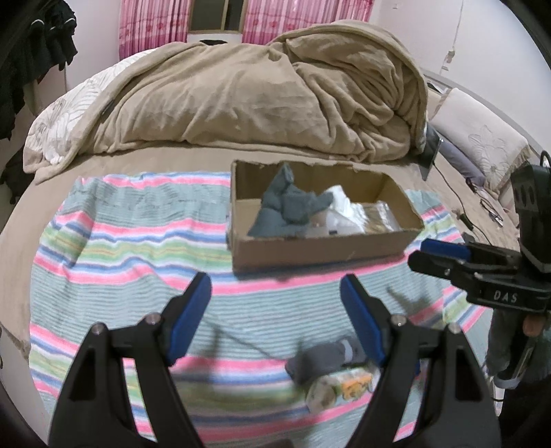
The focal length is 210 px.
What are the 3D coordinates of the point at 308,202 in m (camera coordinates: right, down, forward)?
(0.034, -0.020, 0.209)

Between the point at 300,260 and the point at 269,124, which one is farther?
the point at 269,124

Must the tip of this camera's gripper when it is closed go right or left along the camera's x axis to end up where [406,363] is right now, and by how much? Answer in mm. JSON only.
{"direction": "right", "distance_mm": 44}

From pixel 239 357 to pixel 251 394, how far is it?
43 mm

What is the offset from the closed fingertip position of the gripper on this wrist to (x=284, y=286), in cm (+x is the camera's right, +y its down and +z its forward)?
(1.2, 3.8, 10.3)

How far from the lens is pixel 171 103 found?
1.177 feet

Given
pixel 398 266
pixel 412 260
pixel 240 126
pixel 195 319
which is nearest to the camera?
pixel 195 319

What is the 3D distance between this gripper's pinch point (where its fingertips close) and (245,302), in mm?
101

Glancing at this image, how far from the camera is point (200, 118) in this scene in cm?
38.4

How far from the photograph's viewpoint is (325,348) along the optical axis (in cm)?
17.9

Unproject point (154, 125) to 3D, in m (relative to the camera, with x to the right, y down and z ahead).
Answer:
(-0.263, -0.213, 0.373)

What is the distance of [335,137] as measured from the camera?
463 mm

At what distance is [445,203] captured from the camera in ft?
1.71

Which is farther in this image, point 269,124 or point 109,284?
point 269,124

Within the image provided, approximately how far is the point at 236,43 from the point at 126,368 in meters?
0.81

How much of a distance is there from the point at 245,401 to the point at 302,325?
0.10 metres

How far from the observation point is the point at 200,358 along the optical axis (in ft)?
0.50

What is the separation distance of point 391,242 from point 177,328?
0.26 metres

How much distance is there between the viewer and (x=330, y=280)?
247 millimetres

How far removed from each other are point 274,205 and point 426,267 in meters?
0.17

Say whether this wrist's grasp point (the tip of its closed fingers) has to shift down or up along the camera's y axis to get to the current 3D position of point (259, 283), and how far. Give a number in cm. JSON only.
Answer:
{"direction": "down", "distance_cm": 3.4}

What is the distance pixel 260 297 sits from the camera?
21.9 centimetres

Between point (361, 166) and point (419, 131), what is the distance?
1.019 ft

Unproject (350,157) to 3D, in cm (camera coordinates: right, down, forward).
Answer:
(20.9, -17.7, 53.0)

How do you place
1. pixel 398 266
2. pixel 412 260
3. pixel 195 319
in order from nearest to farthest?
pixel 195 319, pixel 412 260, pixel 398 266

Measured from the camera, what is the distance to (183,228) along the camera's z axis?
0.25m
